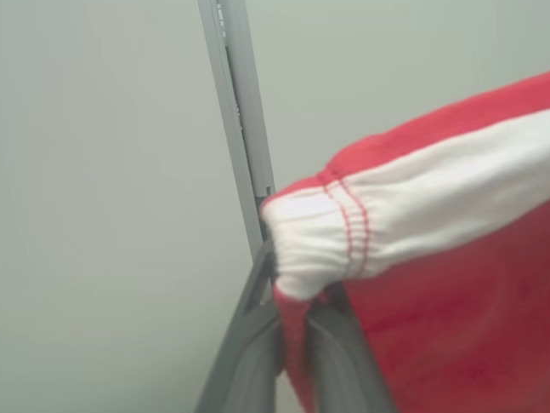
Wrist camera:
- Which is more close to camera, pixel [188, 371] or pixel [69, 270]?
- pixel [69, 270]
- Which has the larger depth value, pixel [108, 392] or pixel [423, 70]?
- pixel [423, 70]
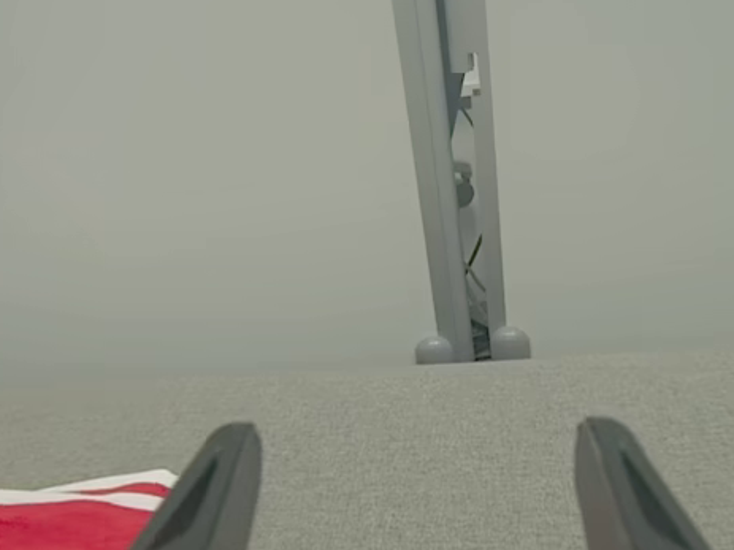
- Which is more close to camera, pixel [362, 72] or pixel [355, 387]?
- pixel [355, 387]
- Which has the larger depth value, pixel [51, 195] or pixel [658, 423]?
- pixel [51, 195]
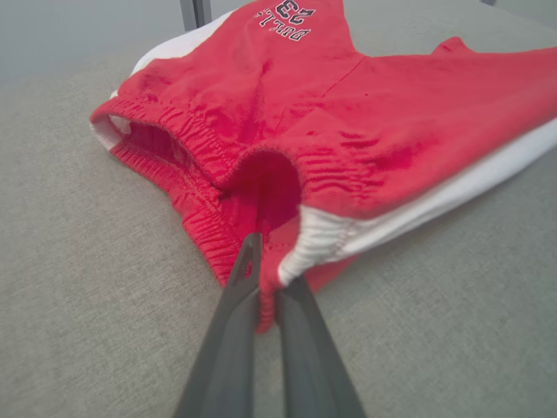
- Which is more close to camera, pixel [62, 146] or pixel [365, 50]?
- pixel [62, 146]
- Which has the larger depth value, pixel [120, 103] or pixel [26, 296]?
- pixel [120, 103]
